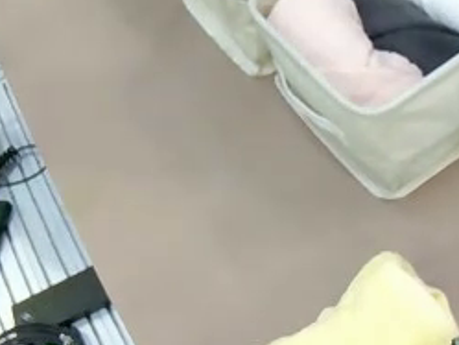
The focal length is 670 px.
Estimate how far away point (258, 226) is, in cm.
67.2
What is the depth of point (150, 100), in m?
0.807
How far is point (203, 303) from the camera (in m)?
0.640
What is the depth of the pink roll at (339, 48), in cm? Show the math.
Real span ≈ 6.6 cm
Edge pixels: (315, 72), (362, 27)
Span in the image = √((362 - 315)² + (72 - 27)²) = 65 px
Distance = focal length · real span / span in the image = 670 · 6.6 / 65 = 68.0 cm
